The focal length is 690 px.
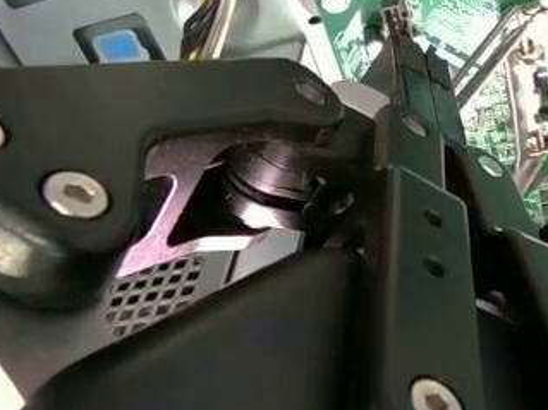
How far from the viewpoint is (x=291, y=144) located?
0.115 m

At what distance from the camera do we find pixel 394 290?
7.9 centimetres

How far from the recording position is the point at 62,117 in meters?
0.086

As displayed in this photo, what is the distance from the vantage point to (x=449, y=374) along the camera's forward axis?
0.232ft

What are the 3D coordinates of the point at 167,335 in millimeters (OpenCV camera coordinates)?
(-11, 13, 71)

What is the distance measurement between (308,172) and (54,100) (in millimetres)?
46

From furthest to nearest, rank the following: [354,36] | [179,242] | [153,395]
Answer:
[354,36], [179,242], [153,395]

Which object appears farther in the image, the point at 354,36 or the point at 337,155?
the point at 354,36

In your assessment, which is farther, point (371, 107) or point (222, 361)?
point (371, 107)

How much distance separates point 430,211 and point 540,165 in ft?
0.449

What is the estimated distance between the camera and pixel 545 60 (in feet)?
0.630

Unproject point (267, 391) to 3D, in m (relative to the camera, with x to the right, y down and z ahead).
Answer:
(-0.001, 0.019, 0.070)

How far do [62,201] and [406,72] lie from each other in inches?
3.89

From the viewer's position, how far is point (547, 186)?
0.731 feet

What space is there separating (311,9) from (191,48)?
4.1 centimetres

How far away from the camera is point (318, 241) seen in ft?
0.388

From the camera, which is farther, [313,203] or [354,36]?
[354,36]

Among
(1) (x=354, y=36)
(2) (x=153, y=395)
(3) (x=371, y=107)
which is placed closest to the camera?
(2) (x=153, y=395)

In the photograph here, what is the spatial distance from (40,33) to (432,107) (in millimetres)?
144

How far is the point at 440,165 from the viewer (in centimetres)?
11.9

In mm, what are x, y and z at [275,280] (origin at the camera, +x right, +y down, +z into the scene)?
(0, 9, 85)

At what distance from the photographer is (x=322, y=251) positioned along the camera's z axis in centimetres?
9.3

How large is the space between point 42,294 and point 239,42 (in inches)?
6.17
